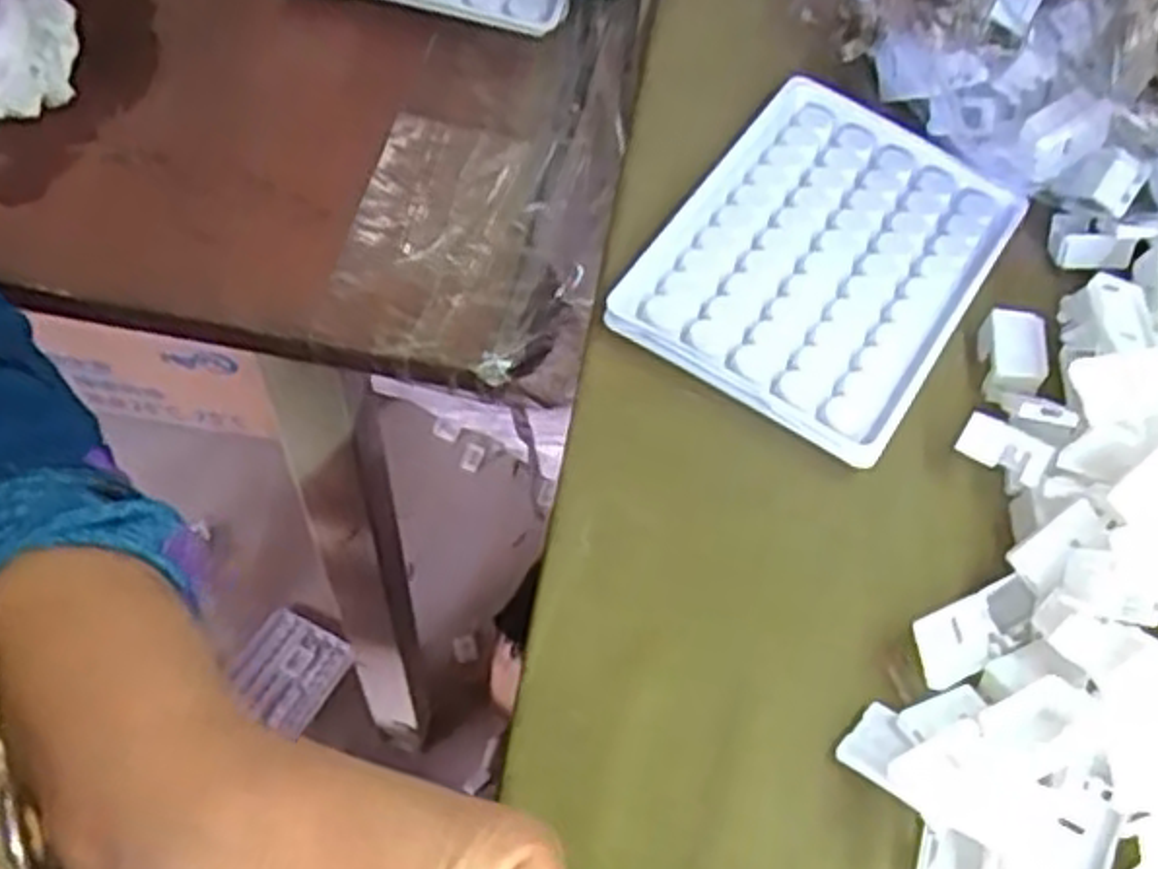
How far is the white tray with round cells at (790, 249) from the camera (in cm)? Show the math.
Opposite edges: (894, 120), (730, 399)
Actual size ≈ 10.3 cm
Size in pixels = √((894 - 730)² + (399 - 120)²) = 324 px
Focal length ≈ 1130 px
Depth = focal length · actual size / size in pixels = 1130 · 10.3 / 324 = 35.9 cm
